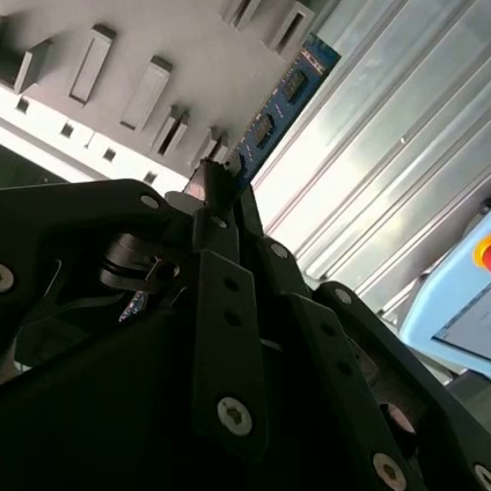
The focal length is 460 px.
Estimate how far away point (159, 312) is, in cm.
9.0
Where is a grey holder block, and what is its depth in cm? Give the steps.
Pixel: (155, 79)
Endpoints: (129, 127), (164, 62)
Apparent size = √((164 − 129)² + (127 − 62)²) = 74 px
True size ≈ 5.6 cm
Distance from the camera = focal length × true size ÷ apparent size = 460 × 5.6 ÷ 74 = 34.8 cm
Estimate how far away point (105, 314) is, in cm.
11.2
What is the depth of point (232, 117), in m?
0.363
